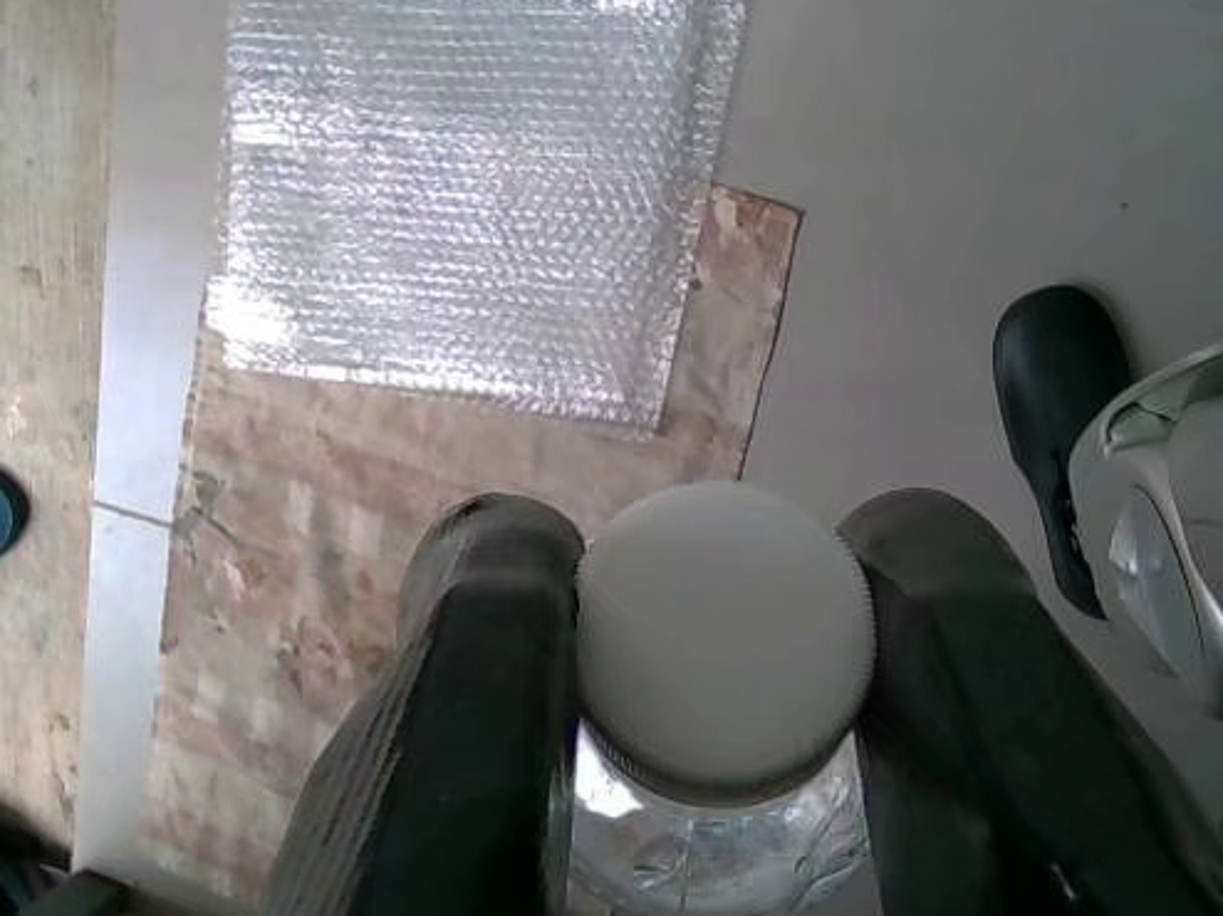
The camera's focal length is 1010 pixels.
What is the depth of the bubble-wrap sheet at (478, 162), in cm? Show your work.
Actual span ~ 31.3 cm
Edges: (229, 138), (707, 185)
Apparent span = sqrt((707 - 229)**2 + (185 - 138)**2) = 480 px
Depth = focal length * actual span / apparent span = 1010 * 31.3 / 480 = 65.9 cm
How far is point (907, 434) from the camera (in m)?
0.62
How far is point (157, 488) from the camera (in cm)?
74.5
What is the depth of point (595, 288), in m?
0.62
